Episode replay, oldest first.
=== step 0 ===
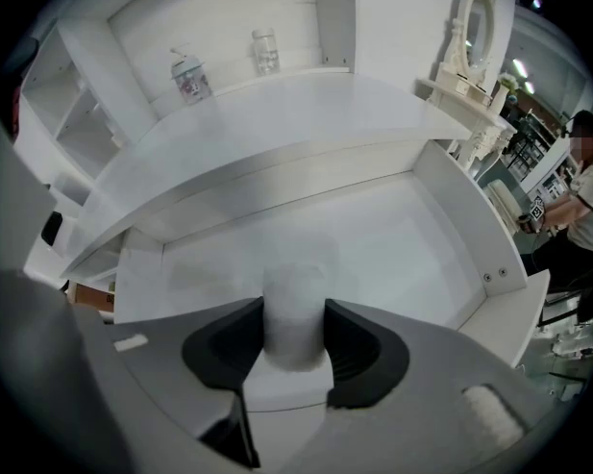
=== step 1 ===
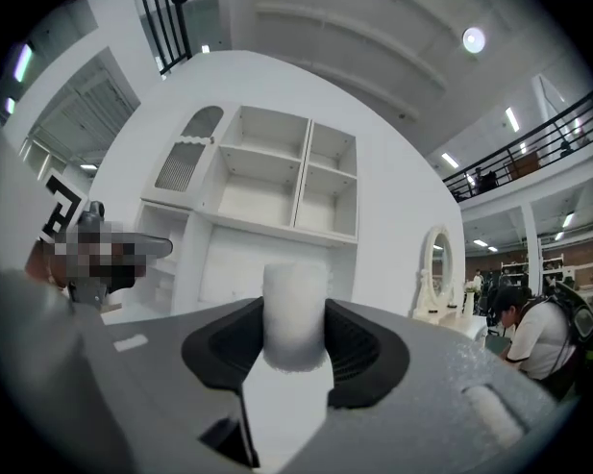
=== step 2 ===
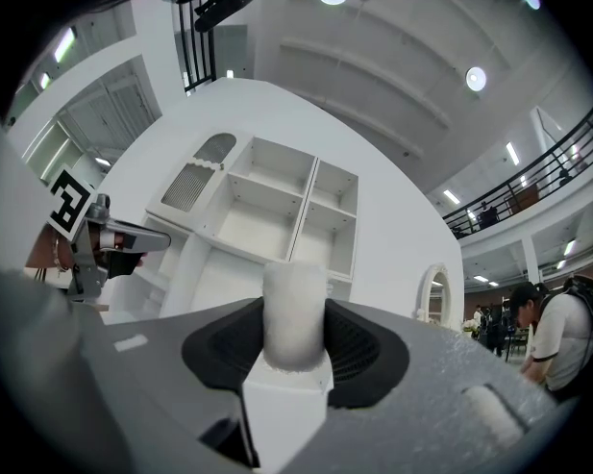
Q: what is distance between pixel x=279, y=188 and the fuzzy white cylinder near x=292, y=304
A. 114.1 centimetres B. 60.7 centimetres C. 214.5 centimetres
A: B.
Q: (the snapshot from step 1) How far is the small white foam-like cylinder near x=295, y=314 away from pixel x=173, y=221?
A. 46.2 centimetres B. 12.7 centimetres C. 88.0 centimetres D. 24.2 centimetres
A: C.
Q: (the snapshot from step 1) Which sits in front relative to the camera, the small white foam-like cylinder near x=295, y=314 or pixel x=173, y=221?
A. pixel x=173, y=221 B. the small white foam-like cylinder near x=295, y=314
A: B.
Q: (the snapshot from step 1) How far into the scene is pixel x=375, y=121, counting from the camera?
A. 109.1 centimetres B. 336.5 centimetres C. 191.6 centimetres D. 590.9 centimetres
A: A.
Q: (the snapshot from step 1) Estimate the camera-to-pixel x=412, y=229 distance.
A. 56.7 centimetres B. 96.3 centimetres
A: B.
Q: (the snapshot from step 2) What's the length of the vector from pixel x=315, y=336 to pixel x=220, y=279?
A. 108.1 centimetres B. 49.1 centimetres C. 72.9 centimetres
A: C.
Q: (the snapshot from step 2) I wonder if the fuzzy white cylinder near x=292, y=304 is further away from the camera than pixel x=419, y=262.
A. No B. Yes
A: A.
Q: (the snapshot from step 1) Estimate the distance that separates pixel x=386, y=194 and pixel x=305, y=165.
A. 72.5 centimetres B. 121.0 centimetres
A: A.
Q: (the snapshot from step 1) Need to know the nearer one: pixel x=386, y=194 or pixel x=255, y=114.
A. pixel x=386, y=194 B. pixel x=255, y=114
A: B.
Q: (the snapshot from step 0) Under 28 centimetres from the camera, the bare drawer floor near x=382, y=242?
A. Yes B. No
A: A.
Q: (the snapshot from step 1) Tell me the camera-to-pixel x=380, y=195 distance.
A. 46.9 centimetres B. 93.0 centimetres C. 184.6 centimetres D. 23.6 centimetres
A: B.
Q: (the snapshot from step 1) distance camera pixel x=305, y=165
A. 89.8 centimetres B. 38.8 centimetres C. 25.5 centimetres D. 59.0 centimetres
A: D.
